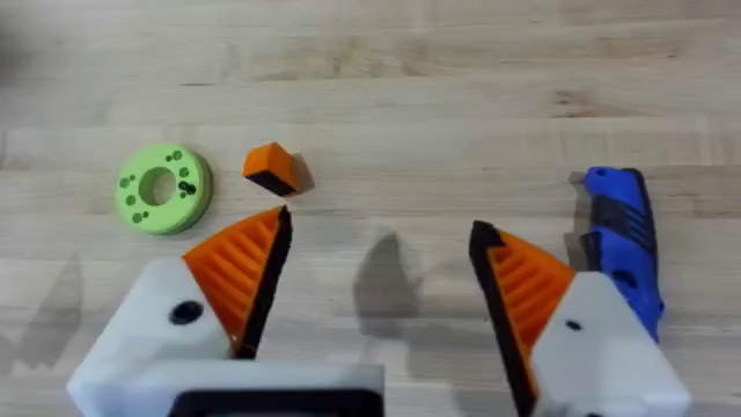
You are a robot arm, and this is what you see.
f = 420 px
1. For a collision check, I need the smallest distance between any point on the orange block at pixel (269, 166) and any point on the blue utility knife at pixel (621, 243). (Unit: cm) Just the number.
24
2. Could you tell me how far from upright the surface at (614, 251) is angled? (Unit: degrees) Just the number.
70
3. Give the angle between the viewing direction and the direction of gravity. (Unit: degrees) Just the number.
12
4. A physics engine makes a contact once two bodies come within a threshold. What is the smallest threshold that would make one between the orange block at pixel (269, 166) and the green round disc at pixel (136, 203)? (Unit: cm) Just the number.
7
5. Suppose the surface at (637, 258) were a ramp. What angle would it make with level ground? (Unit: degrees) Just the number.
6
